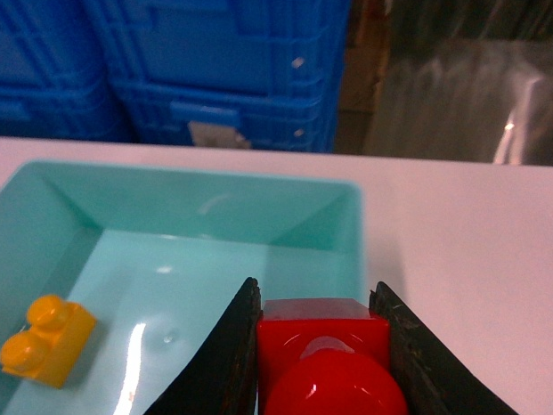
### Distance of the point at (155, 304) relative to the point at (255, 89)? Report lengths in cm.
Straight line: 30.1 cm.

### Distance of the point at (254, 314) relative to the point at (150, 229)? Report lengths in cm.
Straight line: 33.0 cm.

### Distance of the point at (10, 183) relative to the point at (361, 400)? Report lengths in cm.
Straight line: 36.0 cm.

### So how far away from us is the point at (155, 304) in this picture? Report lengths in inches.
I'd say 13.6 in.

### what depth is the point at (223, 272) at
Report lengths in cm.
That's 36.5 cm.

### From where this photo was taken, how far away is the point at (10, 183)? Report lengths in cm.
About 31.6 cm.

